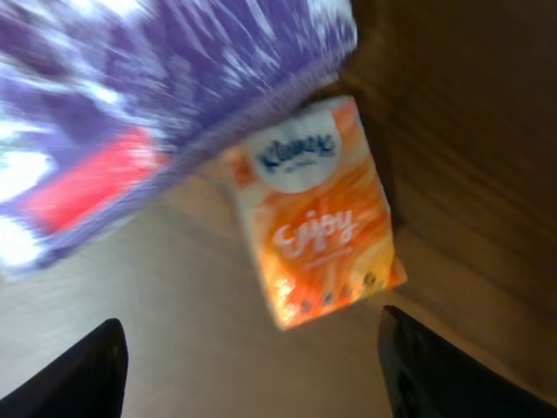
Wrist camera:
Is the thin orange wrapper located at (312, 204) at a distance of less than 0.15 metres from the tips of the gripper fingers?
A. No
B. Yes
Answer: B.
